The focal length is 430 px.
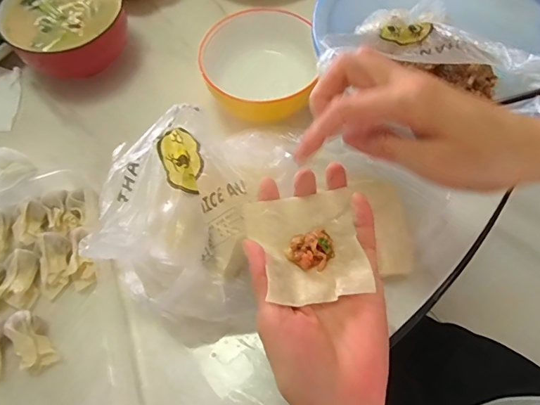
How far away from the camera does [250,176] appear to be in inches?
12.43

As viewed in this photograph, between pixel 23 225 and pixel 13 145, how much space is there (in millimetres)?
109

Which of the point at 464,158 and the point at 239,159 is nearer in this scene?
the point at 464,158

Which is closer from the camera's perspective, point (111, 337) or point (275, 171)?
point (275, 171)

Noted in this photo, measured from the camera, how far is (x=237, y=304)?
1.070 ft

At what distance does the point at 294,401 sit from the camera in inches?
9.82

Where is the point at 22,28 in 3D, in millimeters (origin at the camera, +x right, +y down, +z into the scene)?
(-252, -177, 430)

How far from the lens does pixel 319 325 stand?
0.263m

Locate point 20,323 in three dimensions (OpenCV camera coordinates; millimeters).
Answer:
(-197, 95, 334)

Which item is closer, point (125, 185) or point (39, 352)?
point (125, 185)

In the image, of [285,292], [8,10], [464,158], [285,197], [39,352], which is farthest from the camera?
[8,10]

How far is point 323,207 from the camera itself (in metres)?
0.302

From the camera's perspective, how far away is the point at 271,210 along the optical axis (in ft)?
0.991

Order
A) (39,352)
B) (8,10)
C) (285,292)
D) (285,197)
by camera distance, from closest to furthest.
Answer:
1. (285,292)
2. (285,197)
3. (39,352)
4. (8,10)

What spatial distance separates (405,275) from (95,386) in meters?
0.267

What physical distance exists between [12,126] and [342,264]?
0.379m

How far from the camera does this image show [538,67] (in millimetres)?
361

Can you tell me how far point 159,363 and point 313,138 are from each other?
0.219m

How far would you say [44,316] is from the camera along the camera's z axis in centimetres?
35.5

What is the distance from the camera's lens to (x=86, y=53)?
0.439m

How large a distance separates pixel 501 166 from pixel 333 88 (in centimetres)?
10.8

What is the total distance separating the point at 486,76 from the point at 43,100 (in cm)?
46.8

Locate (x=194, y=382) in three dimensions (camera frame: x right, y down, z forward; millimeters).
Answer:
(-60, 143, 337)
